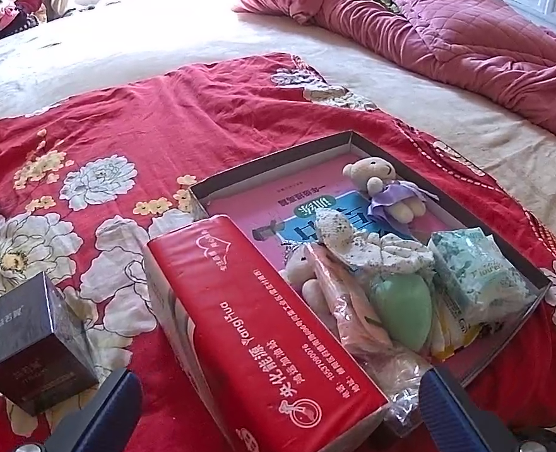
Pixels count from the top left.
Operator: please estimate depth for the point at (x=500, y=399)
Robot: 0.257 m
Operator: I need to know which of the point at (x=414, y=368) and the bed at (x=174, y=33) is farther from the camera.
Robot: The bed at (x=174, y=33)
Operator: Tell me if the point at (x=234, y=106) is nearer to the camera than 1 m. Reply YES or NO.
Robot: YES
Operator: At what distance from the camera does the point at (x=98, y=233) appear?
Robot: 0.373 m
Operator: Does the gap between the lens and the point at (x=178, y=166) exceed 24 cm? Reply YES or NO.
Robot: YES
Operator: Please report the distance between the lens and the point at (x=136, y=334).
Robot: 0.291 m
